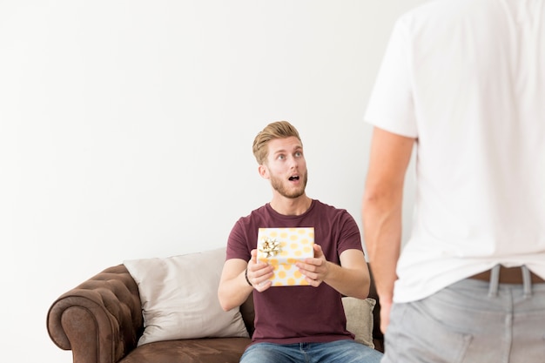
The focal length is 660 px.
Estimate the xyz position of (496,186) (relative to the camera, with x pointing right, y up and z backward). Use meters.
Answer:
(0.40, -0.01, -1.16)

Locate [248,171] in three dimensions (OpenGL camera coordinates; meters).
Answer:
(-0.13, 0.05, -3.60)

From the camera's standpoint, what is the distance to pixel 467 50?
44.8 inches

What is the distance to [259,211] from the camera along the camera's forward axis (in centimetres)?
274

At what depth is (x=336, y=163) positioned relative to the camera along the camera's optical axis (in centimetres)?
360

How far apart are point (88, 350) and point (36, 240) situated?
111cm

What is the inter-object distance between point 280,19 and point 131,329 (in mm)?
1821

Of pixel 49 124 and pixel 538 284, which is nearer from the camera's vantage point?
pixel 538 284

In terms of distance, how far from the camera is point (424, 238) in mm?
1252

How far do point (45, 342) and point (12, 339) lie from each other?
179 millimetres

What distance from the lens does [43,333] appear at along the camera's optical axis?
361 cm

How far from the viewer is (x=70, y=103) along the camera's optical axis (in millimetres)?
3609

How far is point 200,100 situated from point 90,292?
130 cm

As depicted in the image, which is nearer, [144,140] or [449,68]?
[449,68]

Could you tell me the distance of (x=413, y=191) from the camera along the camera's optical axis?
11.8 feet

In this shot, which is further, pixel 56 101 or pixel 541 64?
pixel 56 101

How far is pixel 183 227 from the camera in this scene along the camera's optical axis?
3623 mm

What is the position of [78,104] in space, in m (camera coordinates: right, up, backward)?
(-1.07, 0.42, -3.61)

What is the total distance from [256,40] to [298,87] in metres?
0.35

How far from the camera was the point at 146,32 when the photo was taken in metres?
3.62

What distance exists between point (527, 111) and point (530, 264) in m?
0.27
